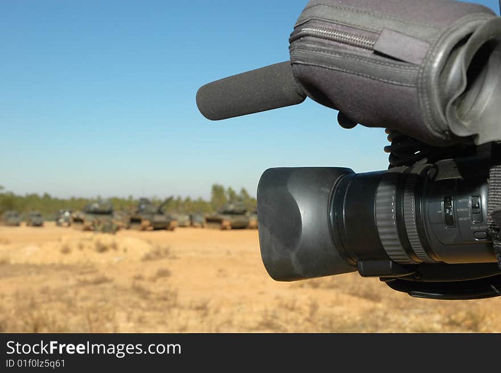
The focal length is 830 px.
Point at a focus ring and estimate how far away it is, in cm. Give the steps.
Position in the image: (390, 218)
Endpoints: (384, 174), (395, 262)
Apparent span = sqrt((395 - 384)**2 + (262 - 174)**2) = 89 px
Real span ~ 7.4 cm
Depth = focal length * real span / apparent span = 830 * 7.4 / 89 = 69.0 cm
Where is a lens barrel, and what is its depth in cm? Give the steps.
Position in the image: (373, 219)
Endpoints: (259, 226), (486, 212)
Apparent span = sqrt((486 - 259)**2 + (226 - 212)**2) = 227 px
Real span ~ 19.3 cm
Depth = focal length * real span / apparent span = 830 * 19.3 / 227 = 70.6 cm
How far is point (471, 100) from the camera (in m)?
0.54
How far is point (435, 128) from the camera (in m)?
0.52
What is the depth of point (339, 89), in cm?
55.1
